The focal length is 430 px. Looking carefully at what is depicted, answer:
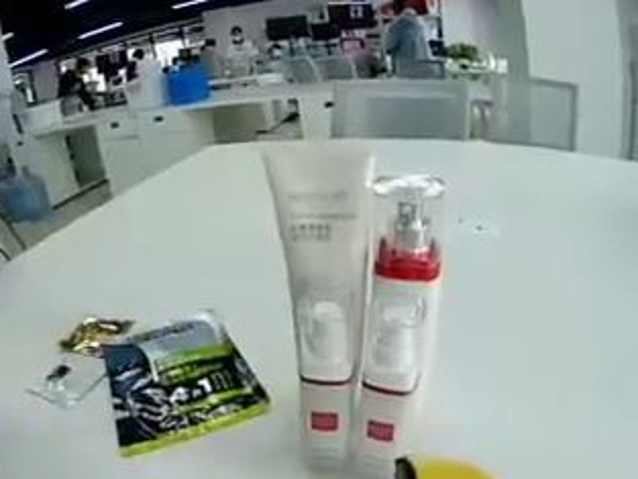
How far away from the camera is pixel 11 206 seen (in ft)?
9.468

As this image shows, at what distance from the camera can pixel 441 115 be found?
119.2 centimetres

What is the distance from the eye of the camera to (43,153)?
3.120 m

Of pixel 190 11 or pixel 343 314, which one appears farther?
pixel 190 11

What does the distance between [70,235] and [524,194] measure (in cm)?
80.9

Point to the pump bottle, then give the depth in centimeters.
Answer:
[398, 323], 20.0 centimeters

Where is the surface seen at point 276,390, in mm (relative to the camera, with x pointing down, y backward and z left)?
(117, -319, 30)

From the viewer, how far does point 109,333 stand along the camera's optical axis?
0.390 metres

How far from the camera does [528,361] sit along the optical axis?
0.331 m

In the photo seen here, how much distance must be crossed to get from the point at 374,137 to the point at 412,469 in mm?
1268

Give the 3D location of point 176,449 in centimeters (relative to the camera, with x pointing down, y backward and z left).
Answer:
(14.8, -26.3, 9.4)

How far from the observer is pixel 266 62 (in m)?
5.067

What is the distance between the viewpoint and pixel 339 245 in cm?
23.9

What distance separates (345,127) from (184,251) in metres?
0.883

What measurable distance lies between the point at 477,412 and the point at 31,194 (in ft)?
11.905

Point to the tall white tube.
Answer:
(321, 302)

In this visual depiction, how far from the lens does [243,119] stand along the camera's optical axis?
3506 millimetres

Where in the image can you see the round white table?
(606, 400)

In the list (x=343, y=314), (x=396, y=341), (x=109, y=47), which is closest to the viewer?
(x=396, y=341)

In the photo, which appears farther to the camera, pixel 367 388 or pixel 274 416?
pixel 274 416
